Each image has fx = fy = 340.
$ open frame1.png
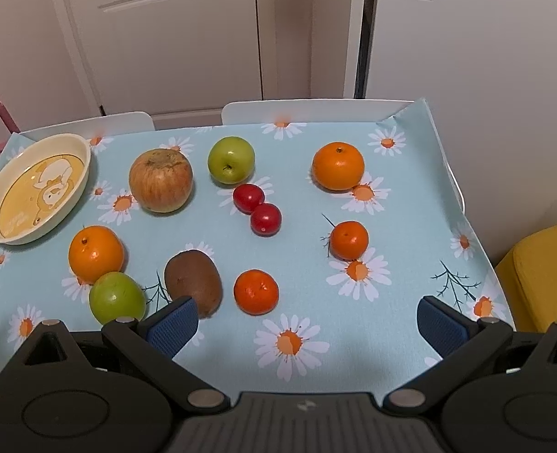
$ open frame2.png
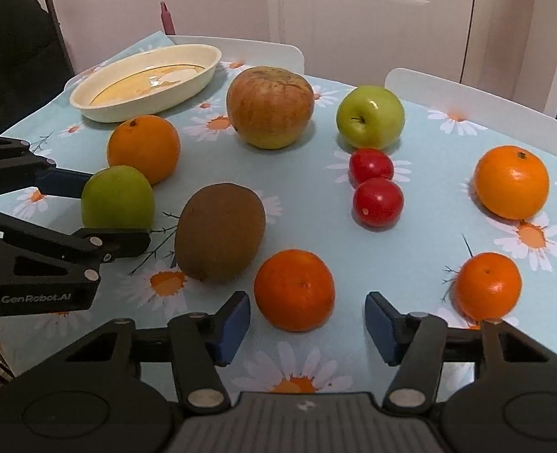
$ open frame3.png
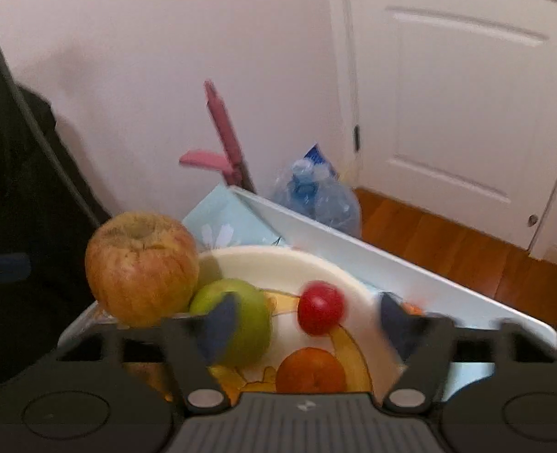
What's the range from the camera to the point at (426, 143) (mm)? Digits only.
1087

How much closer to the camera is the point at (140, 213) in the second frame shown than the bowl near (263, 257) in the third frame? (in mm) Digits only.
38

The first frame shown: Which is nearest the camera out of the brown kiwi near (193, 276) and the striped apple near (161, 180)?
brown kiwi

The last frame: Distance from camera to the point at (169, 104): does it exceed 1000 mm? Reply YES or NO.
NO

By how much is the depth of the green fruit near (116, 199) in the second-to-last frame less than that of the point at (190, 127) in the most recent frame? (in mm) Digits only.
586

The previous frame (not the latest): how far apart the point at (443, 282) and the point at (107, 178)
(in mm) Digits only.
211

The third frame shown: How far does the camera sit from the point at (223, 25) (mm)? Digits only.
715

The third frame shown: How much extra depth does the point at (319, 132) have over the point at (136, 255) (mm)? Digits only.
1017

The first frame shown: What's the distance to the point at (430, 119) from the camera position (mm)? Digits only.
381

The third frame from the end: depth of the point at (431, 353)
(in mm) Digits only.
266

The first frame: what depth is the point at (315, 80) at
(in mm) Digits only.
1093

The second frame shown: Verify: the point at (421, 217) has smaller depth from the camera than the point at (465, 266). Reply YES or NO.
NO

